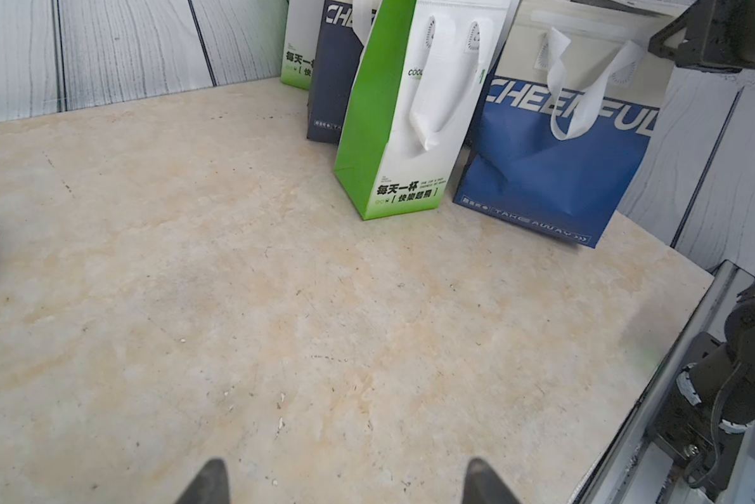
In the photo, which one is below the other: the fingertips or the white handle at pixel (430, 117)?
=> the fingertips
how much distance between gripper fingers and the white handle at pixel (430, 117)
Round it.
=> 17 in
